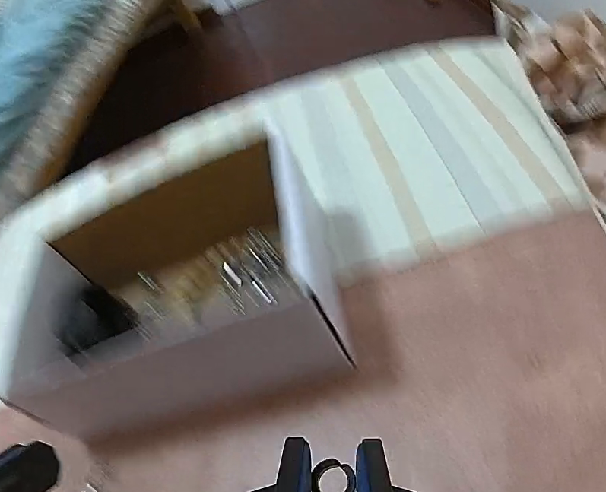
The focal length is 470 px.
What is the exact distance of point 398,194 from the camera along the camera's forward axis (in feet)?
0.945

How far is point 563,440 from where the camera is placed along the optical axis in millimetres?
163

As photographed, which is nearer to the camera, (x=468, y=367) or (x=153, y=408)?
(x=468, y=367)

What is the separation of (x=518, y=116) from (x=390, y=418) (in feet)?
0.759

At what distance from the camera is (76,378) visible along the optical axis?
196mm

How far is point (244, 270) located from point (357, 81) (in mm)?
211

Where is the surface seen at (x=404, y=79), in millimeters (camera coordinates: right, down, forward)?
(83, -143, 374)

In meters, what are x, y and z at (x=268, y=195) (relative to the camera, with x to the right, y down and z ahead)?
(-0.021, -0.031, 0.287)

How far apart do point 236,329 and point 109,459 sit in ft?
0.430

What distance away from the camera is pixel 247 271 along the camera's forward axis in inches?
11.13

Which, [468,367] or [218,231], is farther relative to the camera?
[218,231]

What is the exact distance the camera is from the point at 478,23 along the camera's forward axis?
1329mm

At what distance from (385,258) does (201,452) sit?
14.4 centimetres

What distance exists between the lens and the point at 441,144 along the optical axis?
30.5 centimetres

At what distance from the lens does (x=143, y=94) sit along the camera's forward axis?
180.3 centimetres

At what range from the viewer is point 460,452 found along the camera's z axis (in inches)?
6.97

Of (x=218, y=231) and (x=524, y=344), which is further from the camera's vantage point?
(x=218, y=231)
